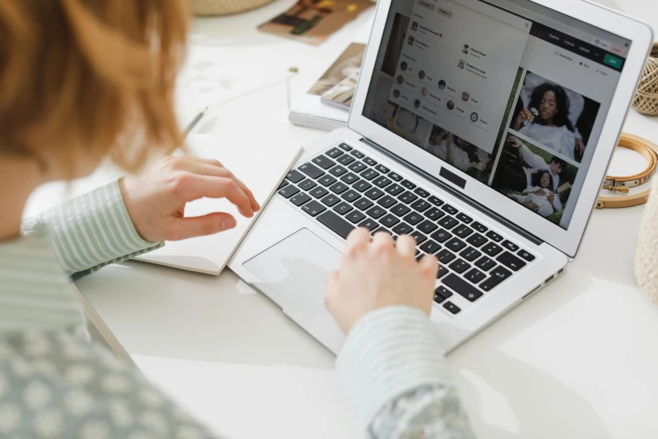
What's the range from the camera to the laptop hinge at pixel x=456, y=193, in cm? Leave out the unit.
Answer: 112
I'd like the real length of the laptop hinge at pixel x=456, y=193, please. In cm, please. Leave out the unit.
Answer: 23
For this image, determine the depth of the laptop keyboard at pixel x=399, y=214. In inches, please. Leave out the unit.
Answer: 43
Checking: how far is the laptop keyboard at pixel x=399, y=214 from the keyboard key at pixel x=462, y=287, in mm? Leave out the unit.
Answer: 132
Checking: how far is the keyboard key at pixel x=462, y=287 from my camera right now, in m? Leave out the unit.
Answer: 0.99
